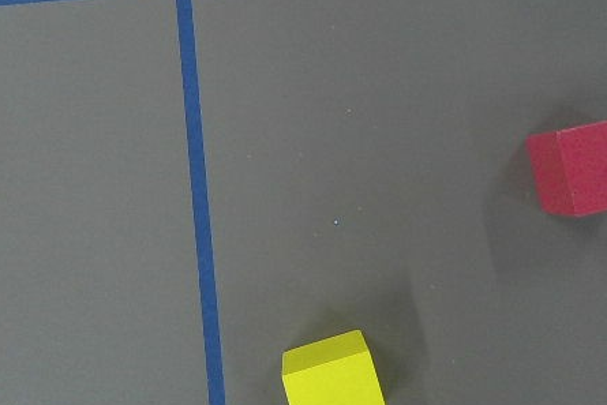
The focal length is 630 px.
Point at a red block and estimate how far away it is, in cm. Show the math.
Pixel: (592, 168)
Opposite edges: (584, 126), (603, 211)
Size in the image = √((603 - 584)² + (211 - 126)²) = 87 px
Physical size ≈ 4.9 cm
Distance from the camera = focal length · physical size / size in the image = 630 · 4.9 / 87 = 35.5 cm
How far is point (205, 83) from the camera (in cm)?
41.1
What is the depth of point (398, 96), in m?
0.412
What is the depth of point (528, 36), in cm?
41.6
